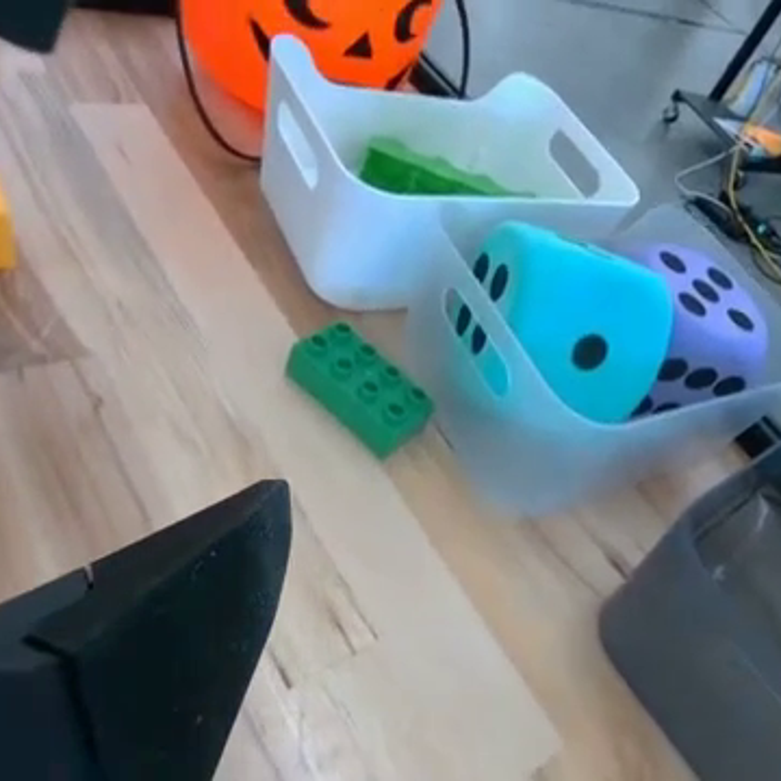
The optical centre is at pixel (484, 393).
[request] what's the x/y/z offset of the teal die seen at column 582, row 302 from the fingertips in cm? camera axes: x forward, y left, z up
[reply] 19.0, -3.1, 5.7
